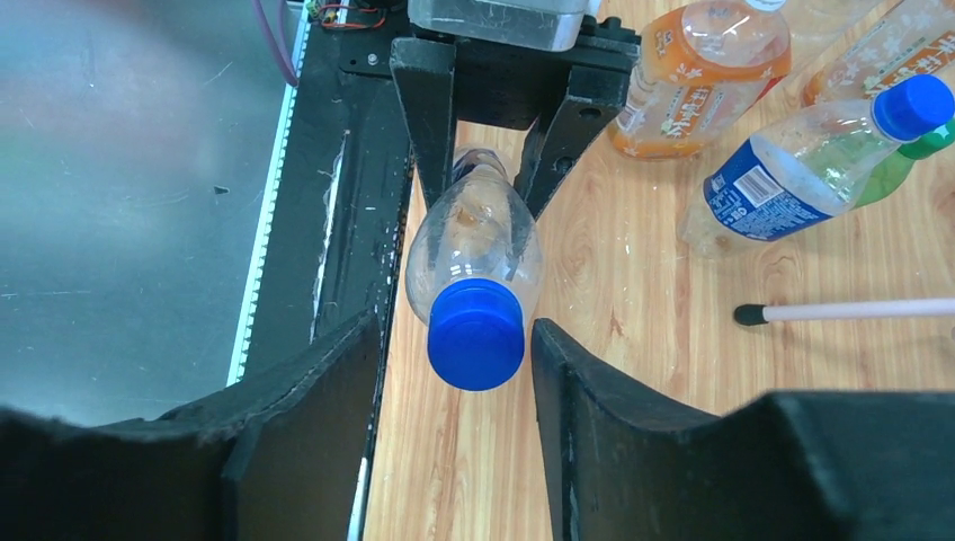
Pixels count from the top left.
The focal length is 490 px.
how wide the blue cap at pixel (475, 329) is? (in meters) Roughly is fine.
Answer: 0.03 m
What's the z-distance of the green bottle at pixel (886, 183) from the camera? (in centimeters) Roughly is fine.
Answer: 37 cm
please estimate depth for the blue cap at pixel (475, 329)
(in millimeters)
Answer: 142 mm
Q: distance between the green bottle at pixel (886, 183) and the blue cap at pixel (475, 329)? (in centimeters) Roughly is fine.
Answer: 40 cm
